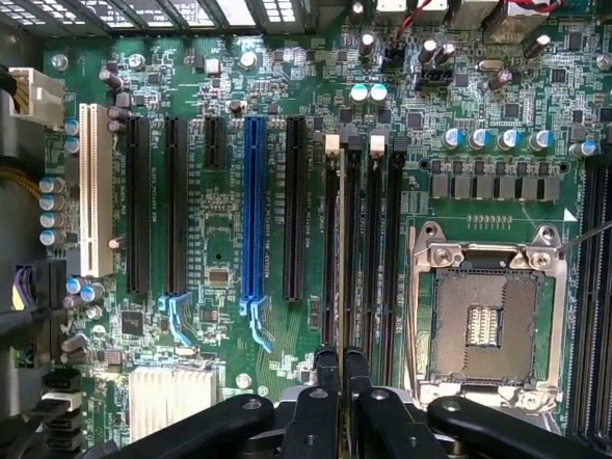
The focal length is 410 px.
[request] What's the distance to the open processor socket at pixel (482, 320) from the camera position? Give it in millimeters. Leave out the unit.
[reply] 202
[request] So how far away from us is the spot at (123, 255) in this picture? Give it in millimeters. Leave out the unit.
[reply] 217
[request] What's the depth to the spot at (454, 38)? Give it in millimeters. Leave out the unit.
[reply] 199
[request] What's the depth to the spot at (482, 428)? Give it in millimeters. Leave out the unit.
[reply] 91
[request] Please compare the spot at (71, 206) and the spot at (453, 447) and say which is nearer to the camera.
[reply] spot at (453, 447)
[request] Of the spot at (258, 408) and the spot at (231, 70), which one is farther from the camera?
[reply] spot at (231, 70)
